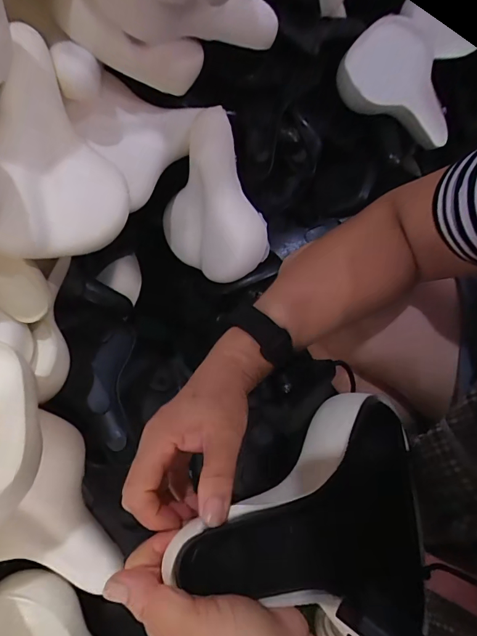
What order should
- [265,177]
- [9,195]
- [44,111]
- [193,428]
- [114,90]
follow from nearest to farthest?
[193,428] → [9,195] → [44,111] → [114,90] → [265,177]

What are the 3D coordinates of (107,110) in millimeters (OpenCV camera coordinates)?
(-172, -273, 536)

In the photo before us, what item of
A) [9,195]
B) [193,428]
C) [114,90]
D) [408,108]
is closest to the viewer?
[193,428]

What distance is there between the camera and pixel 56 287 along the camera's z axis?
58.2 centimetres

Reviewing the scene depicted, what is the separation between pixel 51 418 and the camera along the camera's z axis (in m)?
0.524

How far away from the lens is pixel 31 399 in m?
0.426

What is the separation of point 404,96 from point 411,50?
73 mm

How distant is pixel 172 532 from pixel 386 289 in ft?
0.861

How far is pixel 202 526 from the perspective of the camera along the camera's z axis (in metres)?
0.246

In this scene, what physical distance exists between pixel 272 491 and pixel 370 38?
76.4 centimetres

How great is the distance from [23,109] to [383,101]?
619mm

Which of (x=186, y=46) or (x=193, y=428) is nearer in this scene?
(x=193, y=428)

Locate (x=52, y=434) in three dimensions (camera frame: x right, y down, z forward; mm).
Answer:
(-226, 142, 496)

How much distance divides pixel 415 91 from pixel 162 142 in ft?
1.657

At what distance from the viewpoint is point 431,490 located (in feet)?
1.221

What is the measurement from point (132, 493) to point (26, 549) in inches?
13.06

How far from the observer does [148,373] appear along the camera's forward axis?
732 millimetres

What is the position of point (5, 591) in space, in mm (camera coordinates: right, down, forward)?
(-279, 327, 488)

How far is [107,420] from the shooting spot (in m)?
0.603

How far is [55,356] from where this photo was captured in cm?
53.2

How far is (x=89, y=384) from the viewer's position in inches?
24.19

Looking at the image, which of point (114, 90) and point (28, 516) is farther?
point (114, 90)

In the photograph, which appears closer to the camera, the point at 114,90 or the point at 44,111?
the point at 44,111
